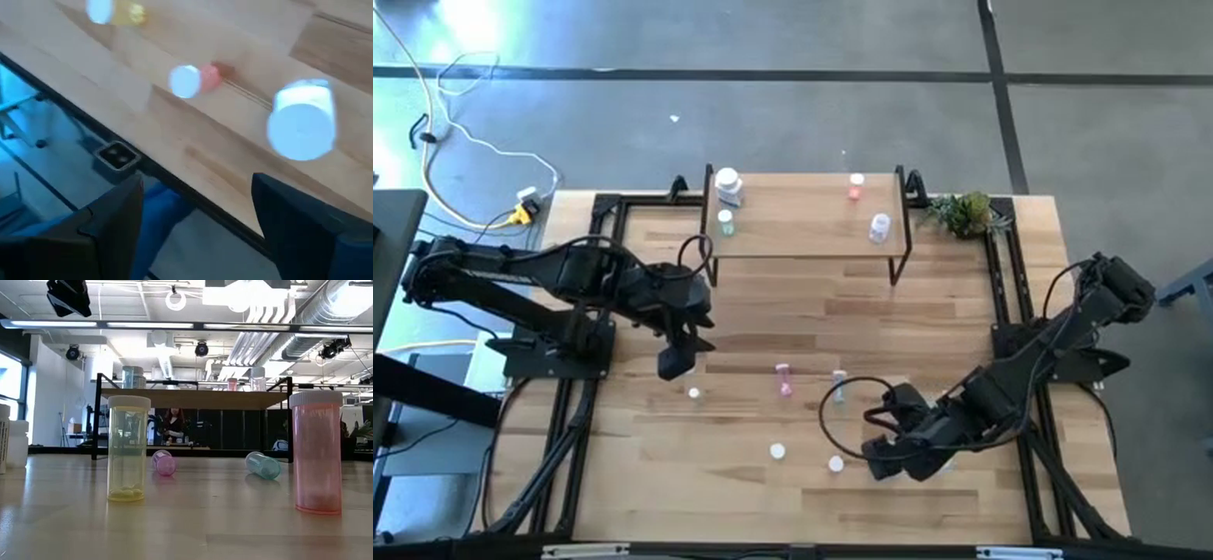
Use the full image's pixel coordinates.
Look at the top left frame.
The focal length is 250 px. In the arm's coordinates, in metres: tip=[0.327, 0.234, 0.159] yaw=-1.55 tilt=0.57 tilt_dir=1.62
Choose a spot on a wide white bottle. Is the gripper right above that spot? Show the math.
Wide white bottle: at (303, 120)
Where the gripper would land: (282, 106)
Gap right in the image ≈ 0.027 m
Gap up in the image ≈ 0.011 m, after correcting for the viewing angle (in raw pixels, the point is below the landing spot)
Image right, in the arm's axes = (cos(yaw), sin(yaw)) = (cos(-1.55), sin(-1.55)) = (0.021, -1.000)
Image up, in the arm's axes = (-sin(yaw), cos(yaw)) = (1.000, 0.021)
Move = gap right × image right + gap up × image up = 0.027 × (0.021, -1.000) + 0.011 × (1.000, 0.021) = (0.012, -0.027) m
New position = tip + move = (0.327, 0.234) + (0.012, -0.027) = (0.339, 0.207) m
Length of the move = √(0.012² + (-0.027)²) = 0.030 m
Lined up (within 0.02 m)? 0.030 ≥ 0.02, so no
